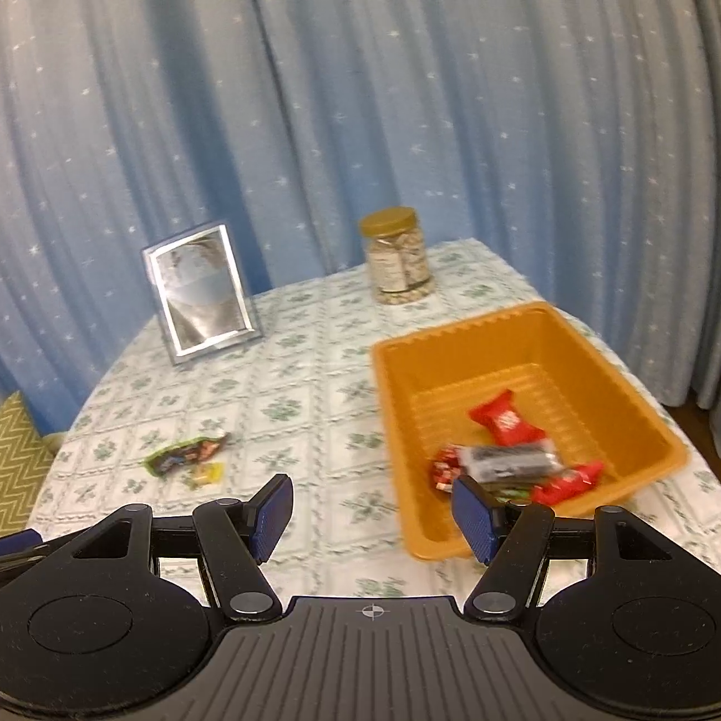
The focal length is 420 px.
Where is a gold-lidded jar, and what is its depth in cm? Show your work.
Position in the image: (398, 256)
Edge pixels: (366, 262), (425, 248)
Apparent span = sqrt((425 - 366)^2 + (262 - 248)^2) = 61 px
Actual span: about 9.6 cm
Distance from the camera = focal length * actual span / apparent span = 420 * 9.6 / 61 = 66.1 cm
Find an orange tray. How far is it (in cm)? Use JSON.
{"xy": [567, 345], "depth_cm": 39.3}
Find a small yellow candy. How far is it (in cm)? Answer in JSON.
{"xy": [206, 471], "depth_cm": 44.8}
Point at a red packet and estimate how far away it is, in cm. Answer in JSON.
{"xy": [507, 423], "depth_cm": 36.3}
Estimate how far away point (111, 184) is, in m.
0.727
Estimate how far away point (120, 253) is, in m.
0.826
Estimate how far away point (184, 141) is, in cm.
72.3
